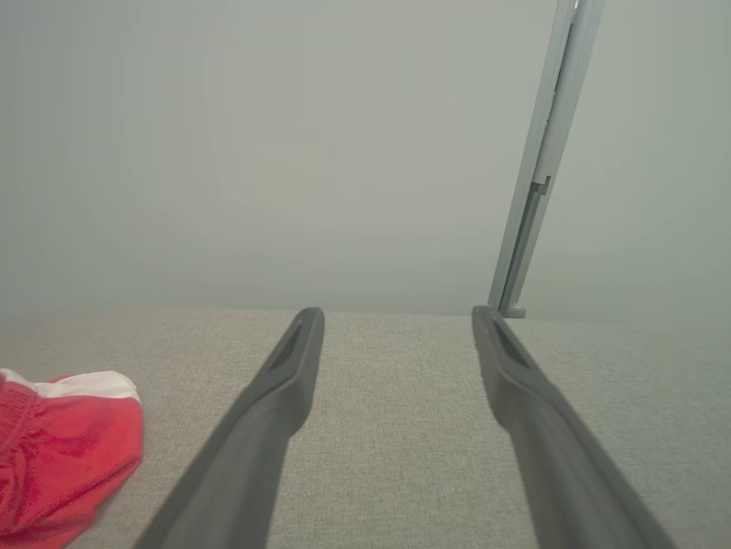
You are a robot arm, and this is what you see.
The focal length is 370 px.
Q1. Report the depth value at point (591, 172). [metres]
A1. Somewhere near 0.641 metres.

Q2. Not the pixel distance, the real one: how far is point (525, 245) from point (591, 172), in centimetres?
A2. My estimate is 17.4 centimetres.

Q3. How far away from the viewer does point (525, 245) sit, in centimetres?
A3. The camera is 70.1 centimetres from point (525, 245).

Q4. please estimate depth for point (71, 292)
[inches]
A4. That's 26.7 inches.

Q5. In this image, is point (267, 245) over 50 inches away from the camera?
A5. No

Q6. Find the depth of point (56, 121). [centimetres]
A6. The camera is 56.5 centimetres from point (56, 121).

